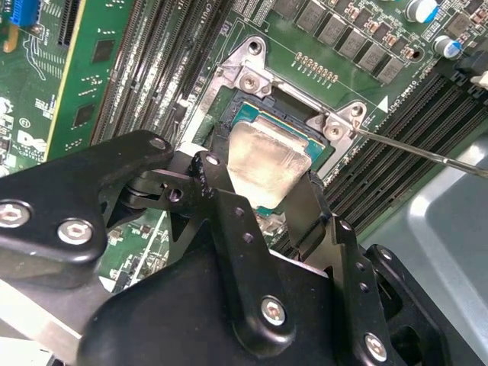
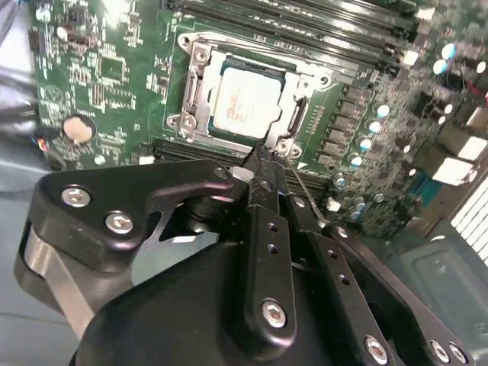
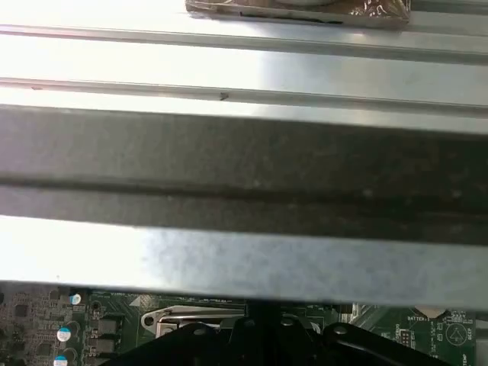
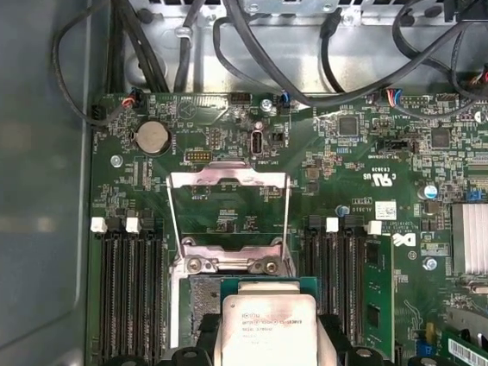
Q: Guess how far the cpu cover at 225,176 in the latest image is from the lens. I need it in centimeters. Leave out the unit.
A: 21.3
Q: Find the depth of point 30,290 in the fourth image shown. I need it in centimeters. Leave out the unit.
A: 16.2
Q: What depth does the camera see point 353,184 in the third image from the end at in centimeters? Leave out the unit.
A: 24.4
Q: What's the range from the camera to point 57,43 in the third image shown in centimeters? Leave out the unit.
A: 21.4
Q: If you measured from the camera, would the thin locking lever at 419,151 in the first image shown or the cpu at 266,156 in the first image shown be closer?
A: thin locking lever
